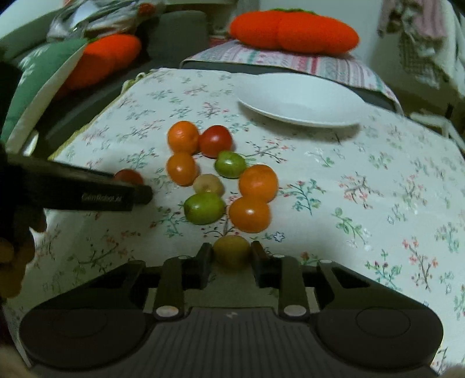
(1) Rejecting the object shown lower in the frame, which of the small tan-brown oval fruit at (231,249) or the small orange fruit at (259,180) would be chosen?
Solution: The small orange fruit.
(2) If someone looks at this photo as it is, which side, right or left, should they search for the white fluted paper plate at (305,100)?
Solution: Right.
